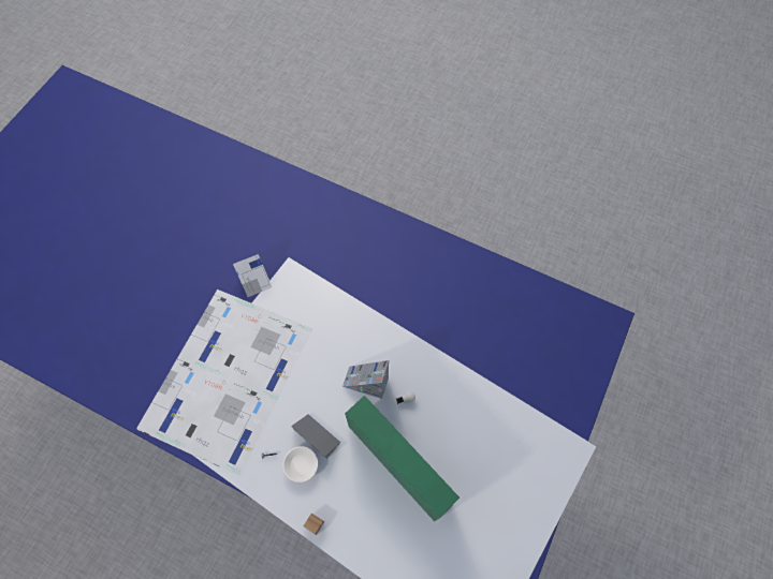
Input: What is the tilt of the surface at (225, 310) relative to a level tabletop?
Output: 0 deg
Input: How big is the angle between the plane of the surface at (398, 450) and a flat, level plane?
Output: 0 deg
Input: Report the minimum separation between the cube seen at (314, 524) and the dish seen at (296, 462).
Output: 53 mm
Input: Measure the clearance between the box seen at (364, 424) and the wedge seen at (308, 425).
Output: 28 mm
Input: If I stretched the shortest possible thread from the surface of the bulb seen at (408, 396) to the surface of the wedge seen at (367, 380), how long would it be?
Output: 24 mm
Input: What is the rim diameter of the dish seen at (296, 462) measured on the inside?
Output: 57 mm
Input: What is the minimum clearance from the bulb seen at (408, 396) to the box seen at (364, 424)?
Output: 48 mm
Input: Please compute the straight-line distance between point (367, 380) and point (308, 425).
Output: 138 mm
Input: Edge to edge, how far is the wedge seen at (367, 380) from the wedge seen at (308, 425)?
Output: 77 mm
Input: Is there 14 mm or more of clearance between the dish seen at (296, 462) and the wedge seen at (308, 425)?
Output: no
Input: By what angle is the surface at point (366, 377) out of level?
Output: 57 deg
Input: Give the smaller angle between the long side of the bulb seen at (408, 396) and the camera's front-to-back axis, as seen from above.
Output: 72 deg
